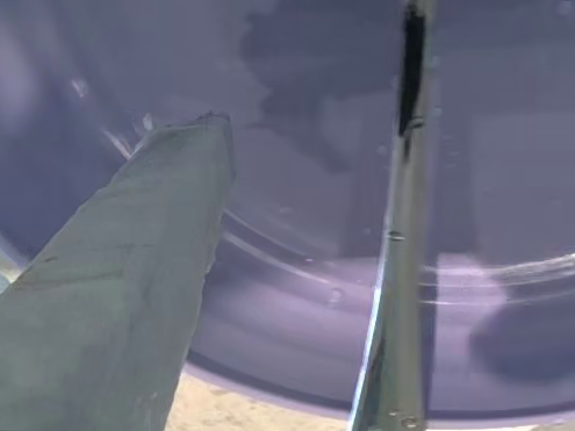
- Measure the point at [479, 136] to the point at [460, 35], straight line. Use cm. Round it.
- Close to 2 cm.
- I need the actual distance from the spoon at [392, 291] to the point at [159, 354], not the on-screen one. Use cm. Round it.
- The distance is about 6 cm.
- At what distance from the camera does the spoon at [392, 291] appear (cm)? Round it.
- It's roughly 15 cm from the lens.
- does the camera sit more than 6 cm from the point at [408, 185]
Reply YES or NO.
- YES
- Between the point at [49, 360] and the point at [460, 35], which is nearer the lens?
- The point at [49, 360].
